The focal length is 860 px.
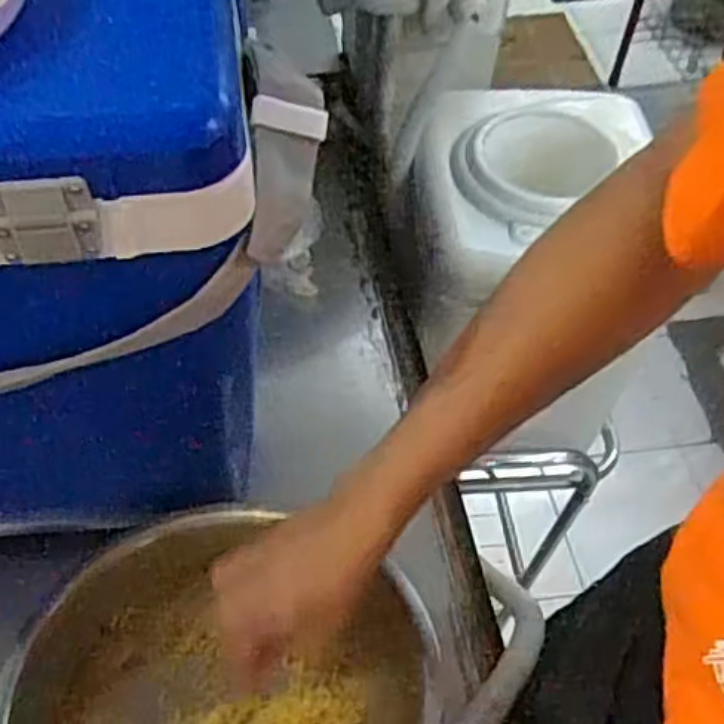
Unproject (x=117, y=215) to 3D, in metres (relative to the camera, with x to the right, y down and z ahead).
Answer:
(-0.119, -0.069, 0.416)

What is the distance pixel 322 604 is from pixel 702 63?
215.5 centimetres

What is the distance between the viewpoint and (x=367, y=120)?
40.09 inches

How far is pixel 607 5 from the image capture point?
2688 mm

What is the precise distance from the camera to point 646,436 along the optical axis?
1.76m

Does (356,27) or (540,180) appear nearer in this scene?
(540,180)

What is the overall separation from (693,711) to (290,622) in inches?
8.39

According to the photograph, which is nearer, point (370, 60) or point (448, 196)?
point (448, 196)

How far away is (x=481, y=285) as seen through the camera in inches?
32.95

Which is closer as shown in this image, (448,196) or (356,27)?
(448,196)

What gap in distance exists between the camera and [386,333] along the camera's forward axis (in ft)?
2.78

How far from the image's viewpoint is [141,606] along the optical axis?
2.013 ft

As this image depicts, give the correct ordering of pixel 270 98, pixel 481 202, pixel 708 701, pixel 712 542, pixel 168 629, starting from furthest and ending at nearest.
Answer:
pixel 481 202
pixel 168 629
pixel 270 98
pixel 712 542
pixel 708 701

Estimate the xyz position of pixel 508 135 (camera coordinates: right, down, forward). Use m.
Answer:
(0.136, -0.214, 0.899)

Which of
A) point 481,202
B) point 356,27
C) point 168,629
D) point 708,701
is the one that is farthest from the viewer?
point 356,27

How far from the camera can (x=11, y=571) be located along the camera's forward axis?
66.2cm

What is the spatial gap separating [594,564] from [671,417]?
0.32m

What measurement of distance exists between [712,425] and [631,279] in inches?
54.96

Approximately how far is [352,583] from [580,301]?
194 mm

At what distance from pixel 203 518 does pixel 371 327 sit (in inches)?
12.22

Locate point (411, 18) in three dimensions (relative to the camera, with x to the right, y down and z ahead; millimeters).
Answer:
(43, -335, 926)

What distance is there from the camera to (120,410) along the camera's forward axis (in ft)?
2.36

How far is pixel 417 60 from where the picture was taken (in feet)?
3.08
